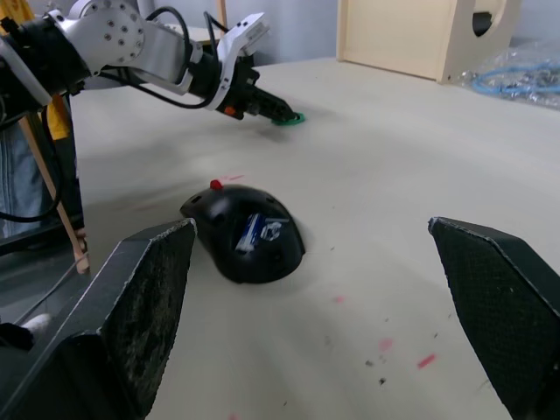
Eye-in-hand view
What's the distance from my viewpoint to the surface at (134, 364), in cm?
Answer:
I'd say 6 centimeters.
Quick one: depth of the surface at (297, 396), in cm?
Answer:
About 15 centimeters from the camera.
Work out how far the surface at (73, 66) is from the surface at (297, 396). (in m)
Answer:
Close to 0.31 meters.
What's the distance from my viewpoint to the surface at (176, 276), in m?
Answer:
That's 0.08 meters.
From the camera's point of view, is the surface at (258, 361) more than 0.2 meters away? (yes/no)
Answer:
no
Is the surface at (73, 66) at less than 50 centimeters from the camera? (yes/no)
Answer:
yes
